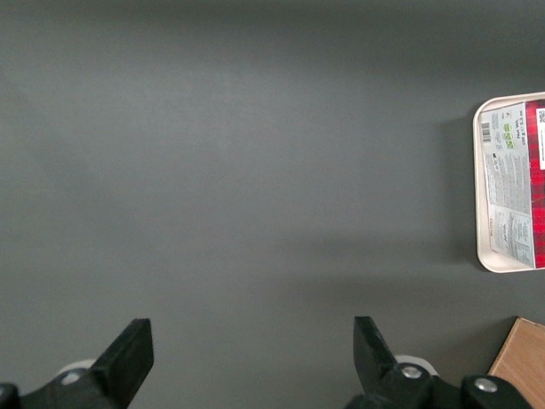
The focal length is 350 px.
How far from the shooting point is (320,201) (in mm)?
539

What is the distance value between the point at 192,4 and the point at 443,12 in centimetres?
36.8

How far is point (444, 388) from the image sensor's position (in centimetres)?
10.2

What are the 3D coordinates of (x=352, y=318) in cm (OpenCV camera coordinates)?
(13.0, 18.6, 55.7)

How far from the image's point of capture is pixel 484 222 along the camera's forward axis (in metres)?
0.53

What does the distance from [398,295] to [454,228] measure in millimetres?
136

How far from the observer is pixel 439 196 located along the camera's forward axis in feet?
1.73

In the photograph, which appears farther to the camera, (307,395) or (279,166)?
(307,395)

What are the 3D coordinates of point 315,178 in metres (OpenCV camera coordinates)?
(0.066, -0.041, 0.536)

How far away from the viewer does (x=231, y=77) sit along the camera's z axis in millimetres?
525

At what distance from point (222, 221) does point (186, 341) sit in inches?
8.50

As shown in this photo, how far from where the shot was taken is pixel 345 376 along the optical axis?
569 millimetres

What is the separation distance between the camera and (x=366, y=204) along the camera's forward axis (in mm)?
536

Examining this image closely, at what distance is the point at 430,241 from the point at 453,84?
238mm

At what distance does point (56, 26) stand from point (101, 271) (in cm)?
38.9

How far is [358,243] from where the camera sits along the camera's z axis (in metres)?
0.54

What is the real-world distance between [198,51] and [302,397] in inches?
23.07

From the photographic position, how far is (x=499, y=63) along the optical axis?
502 millimetres

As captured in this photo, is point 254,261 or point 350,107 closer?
point 350,107

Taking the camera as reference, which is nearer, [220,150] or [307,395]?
[220,150]

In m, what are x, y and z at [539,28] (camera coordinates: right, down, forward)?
(0.382, -0.252, 0.494)
